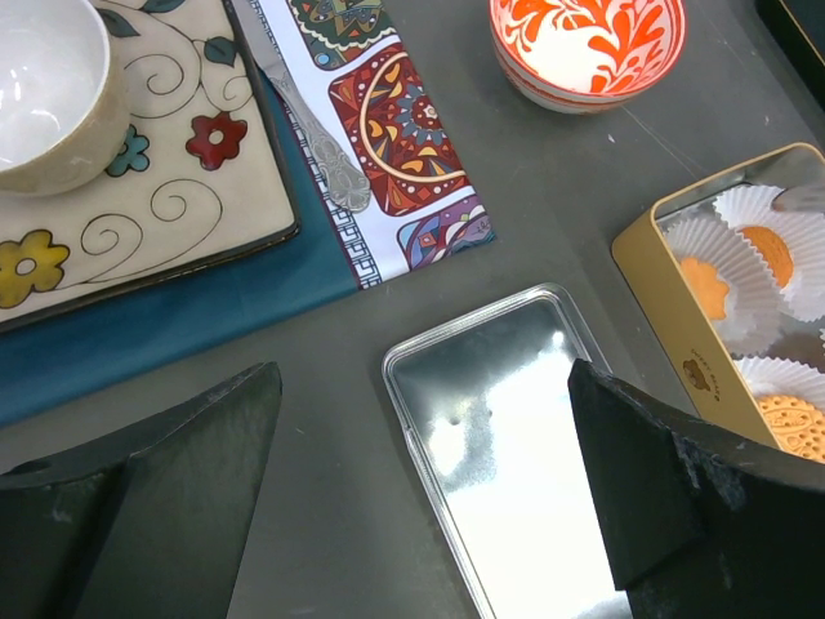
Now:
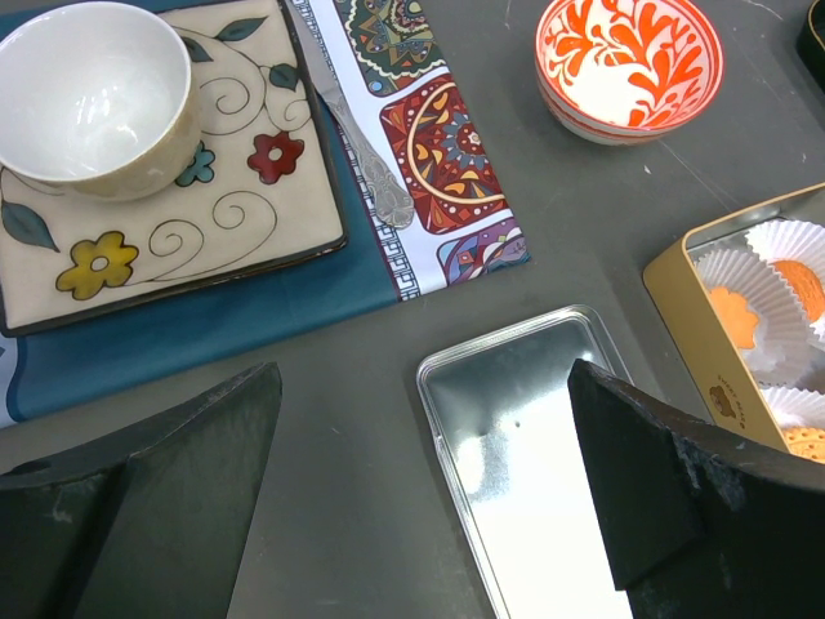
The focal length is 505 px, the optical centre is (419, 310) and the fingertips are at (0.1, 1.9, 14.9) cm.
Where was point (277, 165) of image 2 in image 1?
[219, 149]
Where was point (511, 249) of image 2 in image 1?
[474, 228]
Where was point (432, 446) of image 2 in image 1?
[402, 439]
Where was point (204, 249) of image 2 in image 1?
[143, 245]
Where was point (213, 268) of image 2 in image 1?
[154, 265]
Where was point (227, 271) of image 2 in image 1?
[170, 267]
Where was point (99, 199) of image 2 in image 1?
[19, 194]
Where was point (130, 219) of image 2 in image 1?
[58, 216]
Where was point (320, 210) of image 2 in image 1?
[268, 196]
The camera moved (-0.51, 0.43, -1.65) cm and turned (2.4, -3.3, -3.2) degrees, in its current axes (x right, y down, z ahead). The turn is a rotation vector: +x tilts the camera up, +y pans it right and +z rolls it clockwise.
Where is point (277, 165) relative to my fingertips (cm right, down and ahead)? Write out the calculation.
Same point in image 1: (219, 149)
Lens distortion: small, but the shift is too small to rely on once the turn is undone
Depth ≈ 32.5 cm
Right of the camera = (x - centre x) × depth / focal length = (277 - 419) × 32.5 / 505 = -9.1 cm
Down from the camera = (y - centre y) × depth / focal length = (165 - 310) × 32.5 / 505 = -9.3 cm
Offset = (right, down, depth) - fingertips = (-9.1, -9.3, 32.5) - (0.1, 1.9, 14.9) = (-9.2, -11.2, 17.6) cm
Between the fingers? no
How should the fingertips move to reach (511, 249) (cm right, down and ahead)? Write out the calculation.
Same point in image 1: (474, 228)
Lens distortion: small
With the camera's turn undone = (474, 228) rotated by (-2.4, 3.3, 3.2) degrees = (507, 253)
Parallax in x = 507 - 511 = -4 px, too small to triangulate
Depth ≈ 31.6 cm
Right of the camera = (x - centre x) × depth / focal length = (511 - 419) × 31.6 / 505 = 5.8 cm
Down from the camera = (y - centre y) × depth / focal length = (249 - 310) × 31.6 / 505 = -3.8 cm
Offset = (right, down, depth) - fingertips = (5.8, -3.8, 31.6) - (0.1, 1.9, 14.9) = (5.7, -5.7, 16.7) cm
Between the fingers? no
